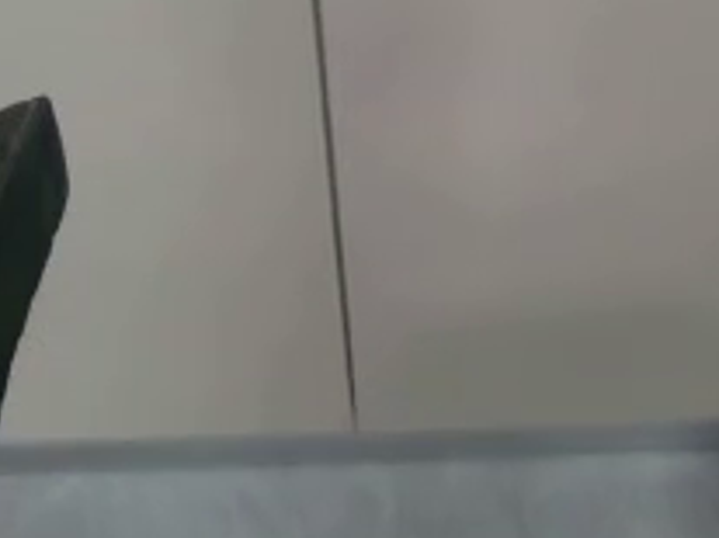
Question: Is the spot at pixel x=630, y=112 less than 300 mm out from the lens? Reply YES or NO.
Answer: NO

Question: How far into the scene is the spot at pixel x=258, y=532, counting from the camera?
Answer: 933 mm

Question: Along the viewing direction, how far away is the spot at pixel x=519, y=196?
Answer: 674 mm

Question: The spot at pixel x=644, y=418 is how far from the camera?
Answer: 837 mm

